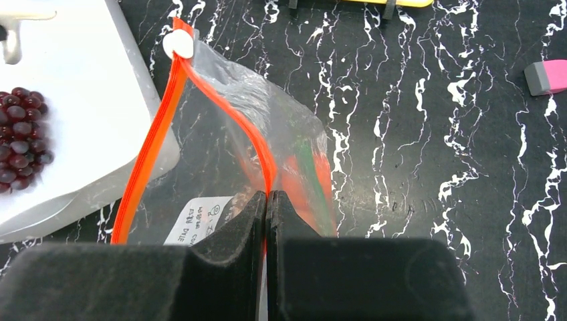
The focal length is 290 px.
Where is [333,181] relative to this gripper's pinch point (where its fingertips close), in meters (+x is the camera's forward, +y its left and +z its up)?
(0.261, -0.079, -0.008)

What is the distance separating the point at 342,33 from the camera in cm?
45.7

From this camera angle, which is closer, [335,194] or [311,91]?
[335,194]

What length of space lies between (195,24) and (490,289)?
0.58 metres

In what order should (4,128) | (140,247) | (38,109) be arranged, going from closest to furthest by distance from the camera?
1. (140,247)
2. (4,128)
3. (38,109)

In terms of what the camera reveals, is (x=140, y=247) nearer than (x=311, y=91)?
Yes

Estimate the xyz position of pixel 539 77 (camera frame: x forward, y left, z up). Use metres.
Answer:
(0.392, -0.350, 0.118)

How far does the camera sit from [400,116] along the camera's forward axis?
0.42 meters

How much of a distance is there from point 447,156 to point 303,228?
0.38 metres

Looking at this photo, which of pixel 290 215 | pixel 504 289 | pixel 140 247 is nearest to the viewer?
pixel 140 247

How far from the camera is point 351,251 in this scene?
0.110 feet

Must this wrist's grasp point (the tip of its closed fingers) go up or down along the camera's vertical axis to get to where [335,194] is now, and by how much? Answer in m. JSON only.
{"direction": "down", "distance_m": 0.026}

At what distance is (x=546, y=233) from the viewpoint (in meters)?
0.37

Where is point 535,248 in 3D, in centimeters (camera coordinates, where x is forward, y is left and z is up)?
(36.8, -32.4, -10.9)

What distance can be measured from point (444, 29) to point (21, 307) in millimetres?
543

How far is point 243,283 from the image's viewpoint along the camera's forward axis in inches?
2.76

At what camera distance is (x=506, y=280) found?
364 mm

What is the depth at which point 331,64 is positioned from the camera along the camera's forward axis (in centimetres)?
44.7

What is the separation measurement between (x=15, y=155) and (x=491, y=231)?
0.66 m

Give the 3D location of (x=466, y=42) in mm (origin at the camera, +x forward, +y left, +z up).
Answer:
(434, -276, 183)

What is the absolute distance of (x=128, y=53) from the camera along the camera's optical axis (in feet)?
1.15

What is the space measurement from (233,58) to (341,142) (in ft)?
0.72

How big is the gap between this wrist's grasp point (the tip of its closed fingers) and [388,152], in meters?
0.31

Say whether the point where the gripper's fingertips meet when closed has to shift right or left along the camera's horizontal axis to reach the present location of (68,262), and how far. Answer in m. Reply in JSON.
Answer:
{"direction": "left", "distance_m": 0.016}

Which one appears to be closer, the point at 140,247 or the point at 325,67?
the point at 140,247

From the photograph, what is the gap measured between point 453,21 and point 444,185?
25.8 cm

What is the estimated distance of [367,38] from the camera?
0.45 metres
